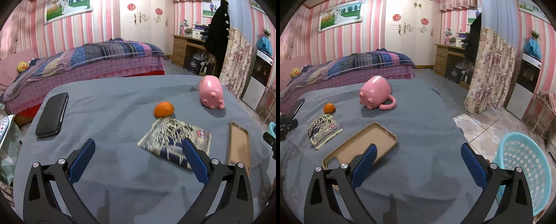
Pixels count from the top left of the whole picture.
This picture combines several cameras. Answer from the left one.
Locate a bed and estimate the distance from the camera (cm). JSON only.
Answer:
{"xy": [86, 62], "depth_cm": 82.4}

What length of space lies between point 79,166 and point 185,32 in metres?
2.941

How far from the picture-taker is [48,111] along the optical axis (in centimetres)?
21.3

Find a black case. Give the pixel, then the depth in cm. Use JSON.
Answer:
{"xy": [52, 114], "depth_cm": 20.7}

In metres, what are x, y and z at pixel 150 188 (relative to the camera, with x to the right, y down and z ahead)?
(0.017, 0.110, 0.118)

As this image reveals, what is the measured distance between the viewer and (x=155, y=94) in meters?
0.279

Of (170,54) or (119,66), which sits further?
(170,54)

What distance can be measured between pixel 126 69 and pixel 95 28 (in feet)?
7.163

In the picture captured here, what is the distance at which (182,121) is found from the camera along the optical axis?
214 millimetres

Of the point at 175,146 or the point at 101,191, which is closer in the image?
the point at 101,191

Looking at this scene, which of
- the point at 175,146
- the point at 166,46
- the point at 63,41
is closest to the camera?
the point at 175,146

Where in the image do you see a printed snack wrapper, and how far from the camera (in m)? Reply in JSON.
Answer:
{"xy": [174, 138], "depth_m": 0.174}

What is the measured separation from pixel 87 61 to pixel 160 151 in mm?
981

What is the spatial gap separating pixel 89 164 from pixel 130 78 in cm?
29.6

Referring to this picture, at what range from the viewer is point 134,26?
1899 millimetres

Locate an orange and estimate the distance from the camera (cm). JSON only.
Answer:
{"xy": [164, 109], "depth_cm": 21.6}

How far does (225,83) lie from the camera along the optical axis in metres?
0.838

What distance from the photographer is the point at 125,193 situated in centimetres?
11.3

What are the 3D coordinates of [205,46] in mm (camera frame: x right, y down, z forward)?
(1126, -1046, 1277)

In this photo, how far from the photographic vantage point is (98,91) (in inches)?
11.58

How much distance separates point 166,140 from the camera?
0.554ft
